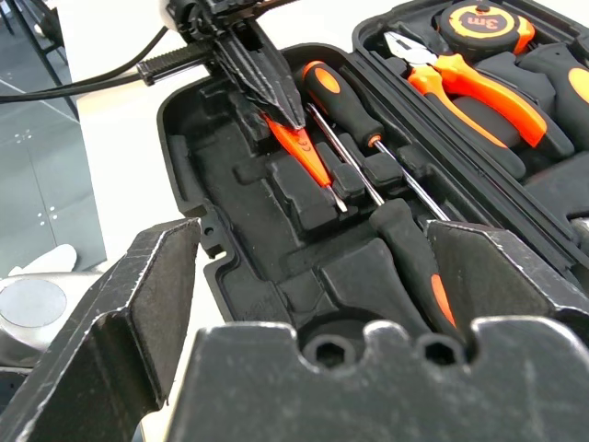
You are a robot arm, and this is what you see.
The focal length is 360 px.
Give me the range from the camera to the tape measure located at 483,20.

Approx. 269 mm

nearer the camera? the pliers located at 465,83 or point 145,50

The pliers located at 465,83

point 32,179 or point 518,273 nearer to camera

Point 518,273

